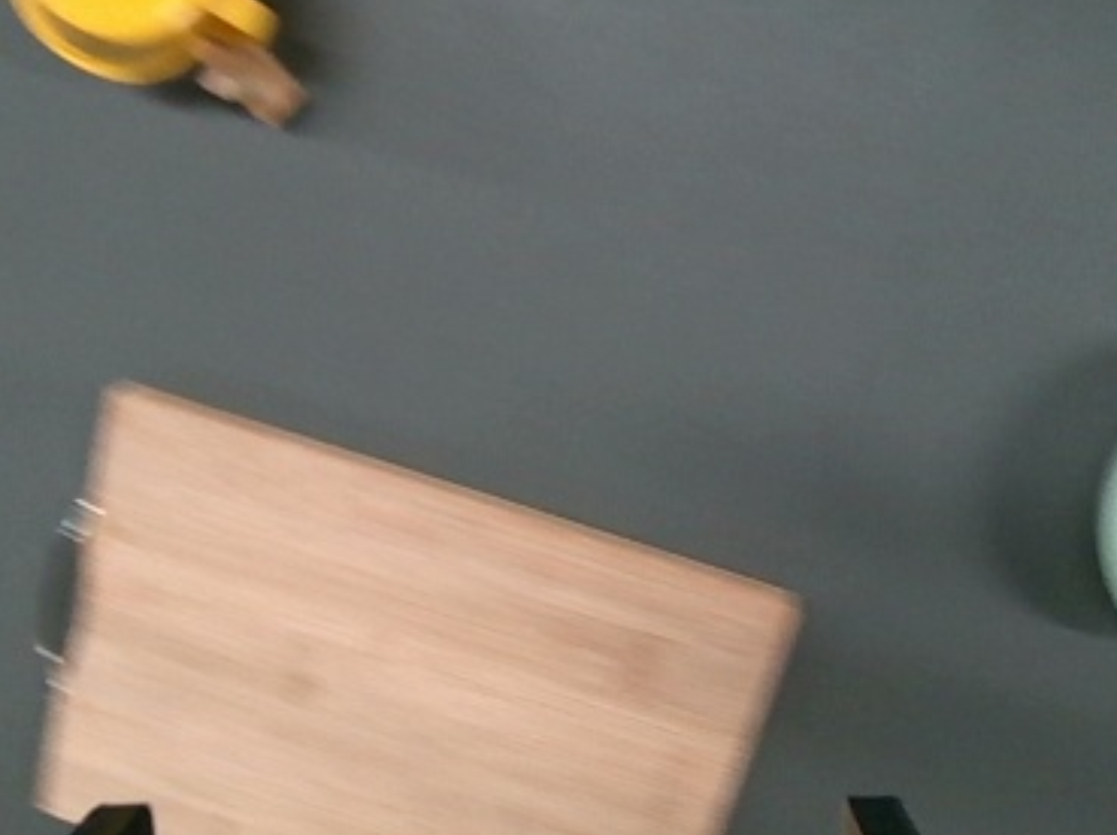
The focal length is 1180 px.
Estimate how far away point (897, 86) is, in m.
0.483
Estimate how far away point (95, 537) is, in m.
0.569
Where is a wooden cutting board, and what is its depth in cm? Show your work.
Position in the image: (443, 715)
Opposite edges: (79, 598), (727, 807)
Size in the image = √((727 - 79)² + (807 - 598)²) = 681 px
True size ≈ 33.3 cm
Depth = focal length × true size / size in the image = 1180 × 33.3 / 681 = 57.7 cm
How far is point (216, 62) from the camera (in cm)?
47.3
